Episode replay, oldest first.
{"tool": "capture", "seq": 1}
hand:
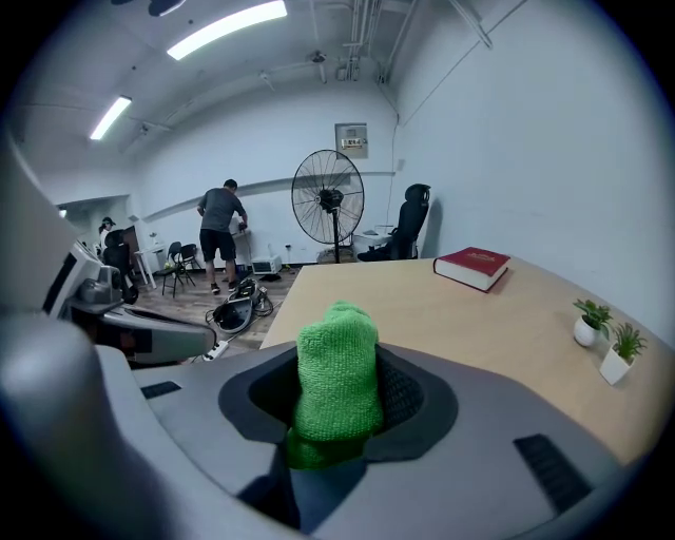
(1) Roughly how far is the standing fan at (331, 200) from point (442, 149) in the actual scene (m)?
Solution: 1.10
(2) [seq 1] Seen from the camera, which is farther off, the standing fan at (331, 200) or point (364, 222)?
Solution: point (364, 222)
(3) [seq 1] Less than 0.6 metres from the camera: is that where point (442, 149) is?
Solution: no
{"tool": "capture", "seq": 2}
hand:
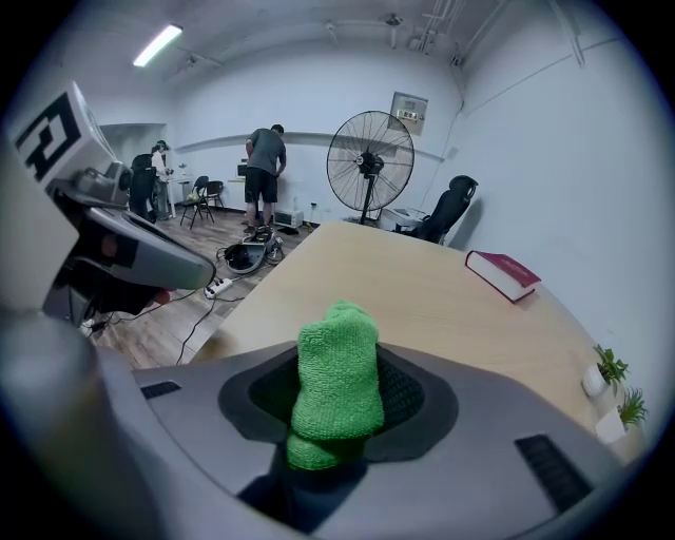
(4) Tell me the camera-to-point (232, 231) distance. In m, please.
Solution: 2.09
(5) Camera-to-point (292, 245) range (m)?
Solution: 2.03
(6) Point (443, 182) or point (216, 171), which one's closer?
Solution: point (443, 182)
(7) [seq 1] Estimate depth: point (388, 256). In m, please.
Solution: 1.49
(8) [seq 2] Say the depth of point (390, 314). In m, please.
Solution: 0.19
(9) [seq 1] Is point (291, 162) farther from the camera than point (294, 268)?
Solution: no
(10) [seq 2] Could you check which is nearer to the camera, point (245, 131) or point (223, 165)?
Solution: point (245, 131)
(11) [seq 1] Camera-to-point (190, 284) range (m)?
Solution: 2.17
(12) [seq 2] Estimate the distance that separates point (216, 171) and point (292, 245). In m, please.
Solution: 2.45
